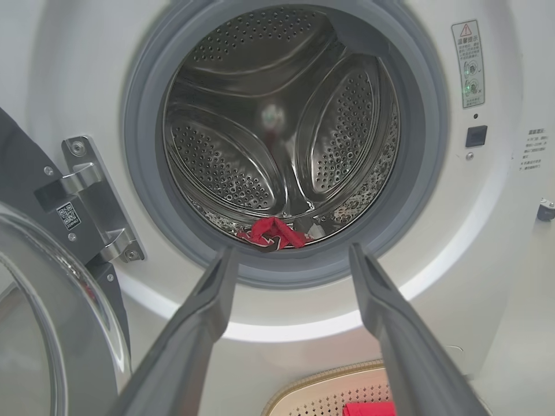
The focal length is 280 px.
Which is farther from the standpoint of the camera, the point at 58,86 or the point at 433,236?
the point at 433,236

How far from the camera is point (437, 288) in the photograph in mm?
348

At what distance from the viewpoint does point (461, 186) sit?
30.1cm

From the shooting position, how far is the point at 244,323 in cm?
37.1

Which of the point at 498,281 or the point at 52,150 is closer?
the point at 52,150

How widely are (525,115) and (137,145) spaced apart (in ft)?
1.204

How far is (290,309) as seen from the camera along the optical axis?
0.371 metres

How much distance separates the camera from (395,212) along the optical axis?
1.040 ft

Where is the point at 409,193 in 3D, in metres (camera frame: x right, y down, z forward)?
(0.146, -0.016, 0.305)

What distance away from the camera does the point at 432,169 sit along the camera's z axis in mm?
285

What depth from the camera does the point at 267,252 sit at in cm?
35.0

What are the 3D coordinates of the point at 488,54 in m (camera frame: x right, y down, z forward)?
(0.187, -0.137, 0.233)

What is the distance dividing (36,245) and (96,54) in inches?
5.90

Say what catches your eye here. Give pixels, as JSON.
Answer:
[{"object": "steel drum", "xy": [277, 133]}]

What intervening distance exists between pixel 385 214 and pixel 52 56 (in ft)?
1.129

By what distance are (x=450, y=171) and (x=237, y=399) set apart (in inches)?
16.40

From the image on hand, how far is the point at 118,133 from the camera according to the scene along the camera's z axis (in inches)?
9.80

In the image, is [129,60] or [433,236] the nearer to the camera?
[129,60]
